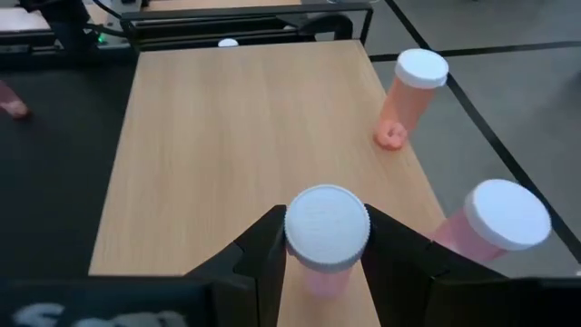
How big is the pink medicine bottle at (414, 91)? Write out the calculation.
Actual size ≈ 6.4 cm
Opposite edges: (396, 149), (428, 50)
Apparent size = √((428 − 396)² + (149 − 50)²) = 104 px
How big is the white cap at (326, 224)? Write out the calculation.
Actual size ≈ 2.8 cm
Opposite edges: (310, 268), (341, 188)
Apparent size = √((341 − 310)² + (268 − 188)²) = 86 px
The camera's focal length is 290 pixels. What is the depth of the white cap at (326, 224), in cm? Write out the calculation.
Distance from the camera = focal length × actual size ÷ apparent size = 290 × 2.8 ÷ 86 = 9.4 cm
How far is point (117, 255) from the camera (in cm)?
15.2
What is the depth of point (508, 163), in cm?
147.3
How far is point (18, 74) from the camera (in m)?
0.446
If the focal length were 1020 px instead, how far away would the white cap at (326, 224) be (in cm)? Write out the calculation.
Distance from the camera = focal length × actual size ÷ apparent size = 1020 × 2.8 ÷ 86 = 33.2 cm
